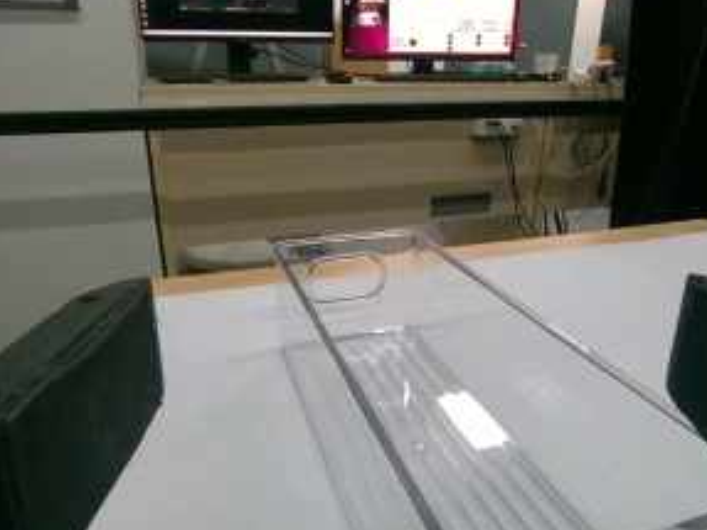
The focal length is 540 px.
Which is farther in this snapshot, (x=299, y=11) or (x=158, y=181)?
(x=299, y=11)

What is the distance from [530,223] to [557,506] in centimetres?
164.3

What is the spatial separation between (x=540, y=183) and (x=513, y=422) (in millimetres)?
1585

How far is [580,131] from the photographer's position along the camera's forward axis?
5.575ft

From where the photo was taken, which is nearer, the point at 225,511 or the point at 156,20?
the point at 225,511

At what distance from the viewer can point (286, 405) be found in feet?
0.991

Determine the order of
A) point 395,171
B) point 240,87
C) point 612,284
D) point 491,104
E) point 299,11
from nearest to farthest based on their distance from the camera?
point 612,284
point 491,104
point 240,87
point 395,171
point 299,11

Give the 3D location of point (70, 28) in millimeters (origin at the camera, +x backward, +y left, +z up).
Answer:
(-1194, 637, 532)

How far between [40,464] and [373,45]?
1920 mm

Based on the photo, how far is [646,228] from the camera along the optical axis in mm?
689

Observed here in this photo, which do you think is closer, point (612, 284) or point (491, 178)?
point (612, 284)

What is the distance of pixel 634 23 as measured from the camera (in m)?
1.382

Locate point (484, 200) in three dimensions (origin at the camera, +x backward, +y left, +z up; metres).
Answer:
(-1.716, -0.419, 0.206)

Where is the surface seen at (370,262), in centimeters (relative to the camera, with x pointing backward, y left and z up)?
(-38.0, -1.2, 0.2)

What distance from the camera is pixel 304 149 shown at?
4.852 feet

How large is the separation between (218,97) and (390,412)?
121.5 centimetres

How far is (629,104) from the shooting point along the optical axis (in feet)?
4.435

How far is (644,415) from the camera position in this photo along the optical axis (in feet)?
0.612

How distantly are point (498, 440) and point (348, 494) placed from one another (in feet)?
0.283

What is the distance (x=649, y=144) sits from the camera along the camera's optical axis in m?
1.435

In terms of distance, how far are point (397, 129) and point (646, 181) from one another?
0.708m

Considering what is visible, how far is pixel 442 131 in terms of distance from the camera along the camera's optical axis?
157.4cm

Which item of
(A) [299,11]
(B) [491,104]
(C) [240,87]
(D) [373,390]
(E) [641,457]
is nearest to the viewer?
(E) [641,457]
